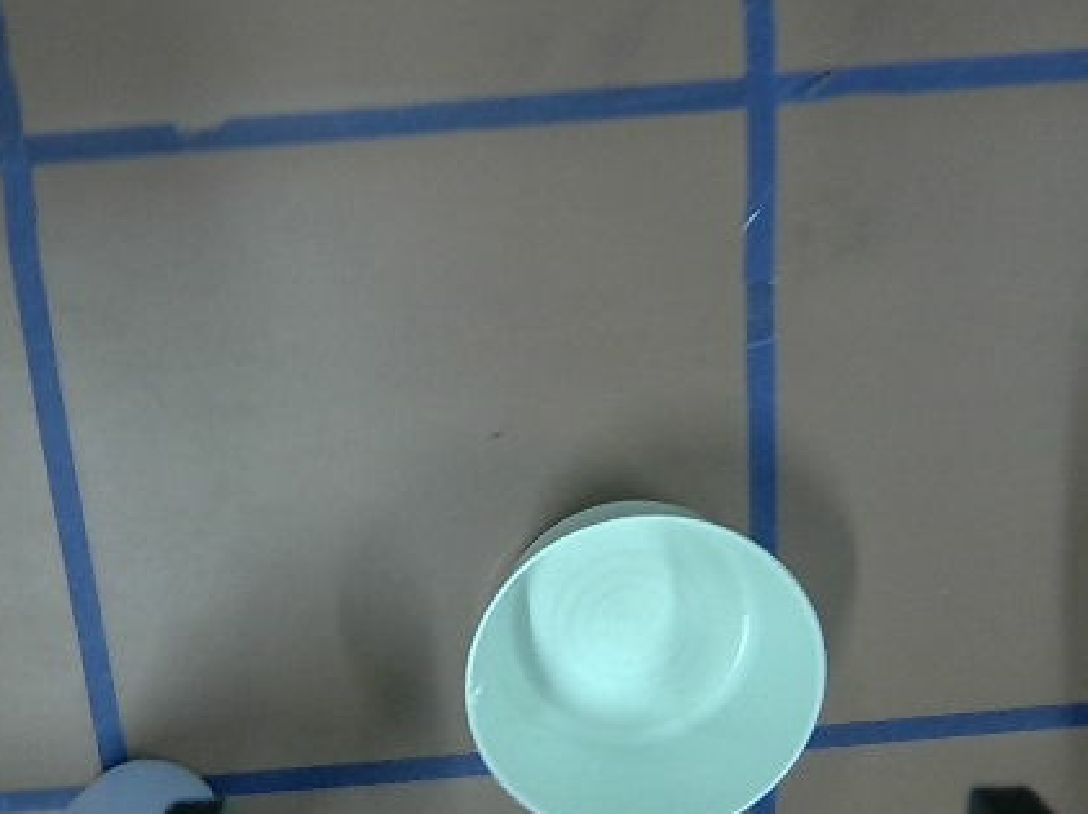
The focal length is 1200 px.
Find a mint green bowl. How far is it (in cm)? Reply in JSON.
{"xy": [644, 678], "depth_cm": 44.4}
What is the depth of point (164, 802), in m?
0.422
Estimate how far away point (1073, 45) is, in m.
0.389
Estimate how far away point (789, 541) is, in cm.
43.3
